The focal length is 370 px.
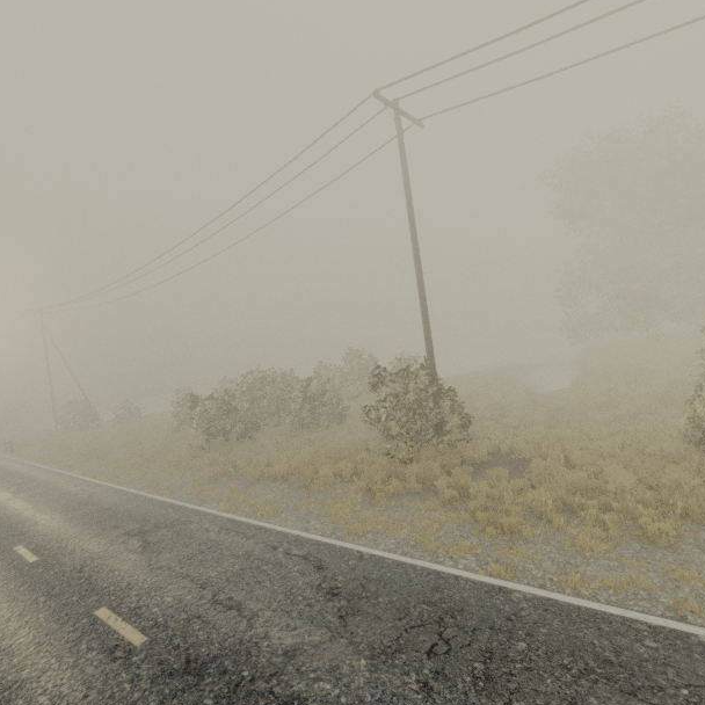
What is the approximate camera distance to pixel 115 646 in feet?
19.4

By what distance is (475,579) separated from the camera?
6.31 metres

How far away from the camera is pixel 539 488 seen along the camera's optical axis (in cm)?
914

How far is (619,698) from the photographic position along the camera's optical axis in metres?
4.02

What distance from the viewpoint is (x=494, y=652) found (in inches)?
189

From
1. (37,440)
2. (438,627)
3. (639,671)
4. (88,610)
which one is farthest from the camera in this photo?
(37,440)

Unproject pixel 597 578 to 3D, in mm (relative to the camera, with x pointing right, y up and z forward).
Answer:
(4059, -3757, 6125)

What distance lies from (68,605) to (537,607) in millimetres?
8600

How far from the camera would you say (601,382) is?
18490 mm

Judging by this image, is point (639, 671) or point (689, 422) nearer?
point (639, 671)

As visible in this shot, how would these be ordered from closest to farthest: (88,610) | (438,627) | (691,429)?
1. (438,627)
2. (88,610)
3. (691,429)

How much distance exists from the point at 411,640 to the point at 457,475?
19.9ft

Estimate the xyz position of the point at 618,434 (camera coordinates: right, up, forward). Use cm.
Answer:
(870, -272, 1218)

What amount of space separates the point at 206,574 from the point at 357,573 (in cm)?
319

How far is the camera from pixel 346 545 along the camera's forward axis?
7.97m

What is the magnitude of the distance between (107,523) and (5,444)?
2779cm

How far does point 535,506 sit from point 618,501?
1.83m

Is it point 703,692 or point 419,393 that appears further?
point 419,393

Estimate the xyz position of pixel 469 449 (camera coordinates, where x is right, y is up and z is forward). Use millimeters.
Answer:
(3894, -3284, 12402)

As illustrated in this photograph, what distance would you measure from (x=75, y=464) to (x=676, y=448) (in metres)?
26.5

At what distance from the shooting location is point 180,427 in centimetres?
2405

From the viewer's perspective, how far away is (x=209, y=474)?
1421 cm

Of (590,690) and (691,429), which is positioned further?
(691,429)
